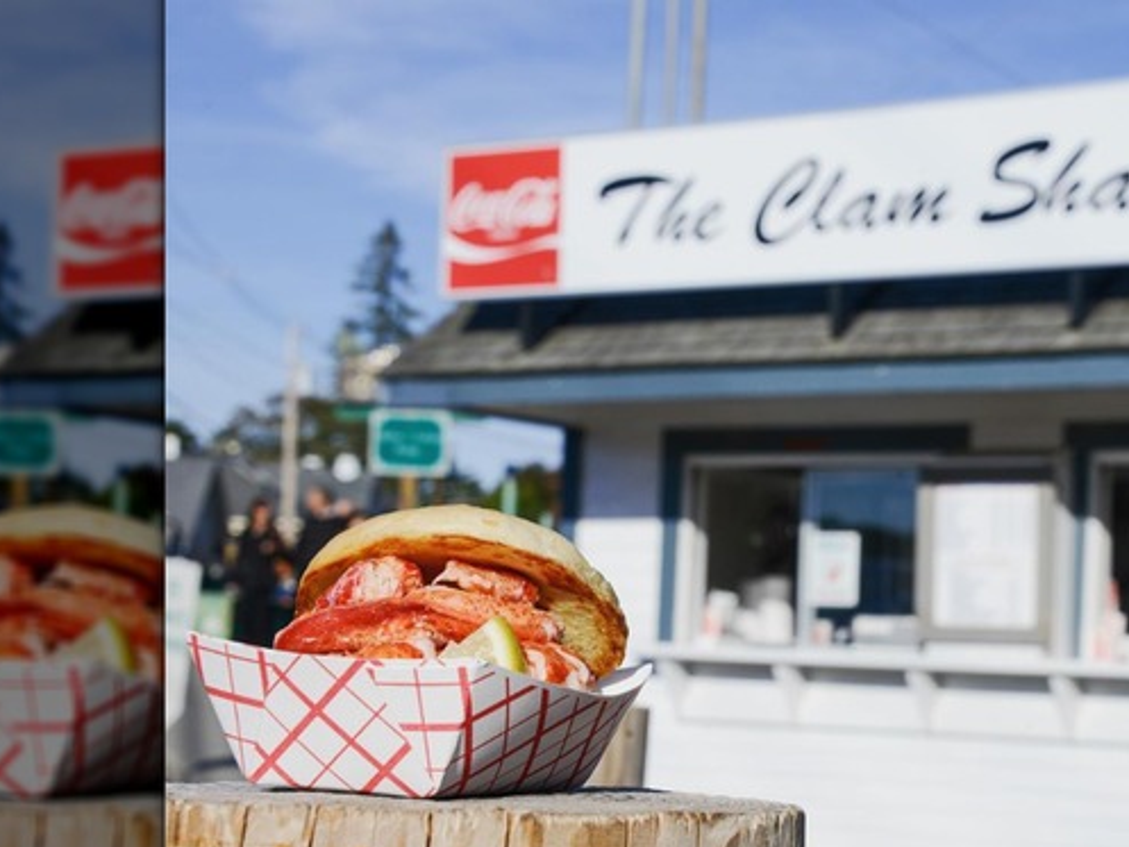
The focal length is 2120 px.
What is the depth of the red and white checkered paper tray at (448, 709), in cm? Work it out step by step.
Edge pixels: (187, 645), (651, 677)
Actual size ≈ 33.6 cm
Apparent size = √((651 − 187)² + (677 − 645)²) = 465 px
Depth = focal length × actual size ÷ apparent size = 2120 × 33.6 ÷ 465 = 153.2 cm
